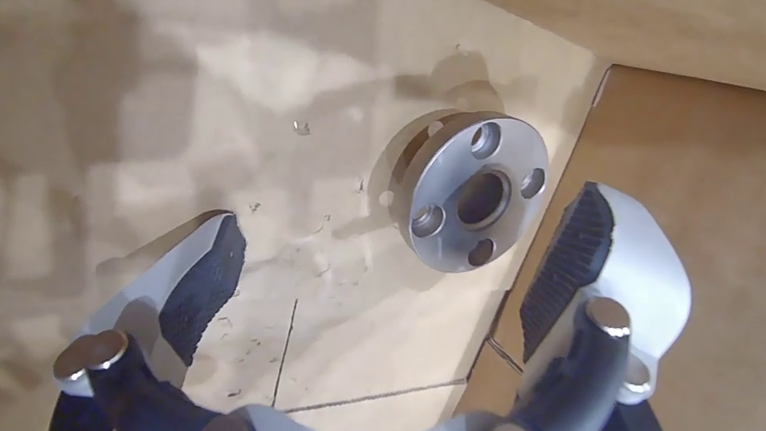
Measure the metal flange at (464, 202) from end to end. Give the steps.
Real size ≈ 5.7 cm
Endpoints: (433, 267), (508, 116)
Size in pixels = sqrt((508 - 433)^2 + (267 - 116)^2) = 169 px
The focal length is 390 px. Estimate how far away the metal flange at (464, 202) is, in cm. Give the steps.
Distance = focal length * real size / size in pixels = 390 * 5.7 / 169 = 13.2 cm
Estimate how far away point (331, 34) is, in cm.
11.3
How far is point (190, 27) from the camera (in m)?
0.10
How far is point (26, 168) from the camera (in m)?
0.09
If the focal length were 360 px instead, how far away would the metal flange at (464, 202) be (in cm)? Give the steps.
Distance = focal length * real size / size in pixels = 360 * 5.7 / 169 = 12.1 cm
